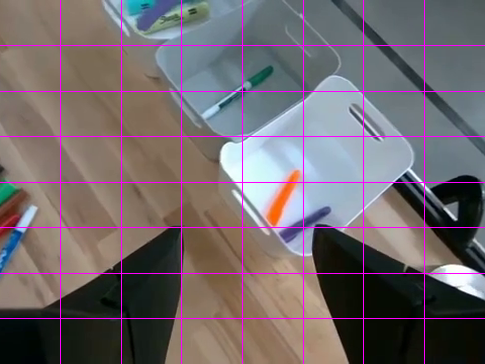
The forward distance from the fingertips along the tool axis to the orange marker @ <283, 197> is 27.4 centimeters.
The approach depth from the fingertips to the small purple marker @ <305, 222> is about 25.6 centimeters.
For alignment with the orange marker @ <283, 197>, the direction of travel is right.
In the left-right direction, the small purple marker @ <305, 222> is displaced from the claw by 8.9 centimeters right.
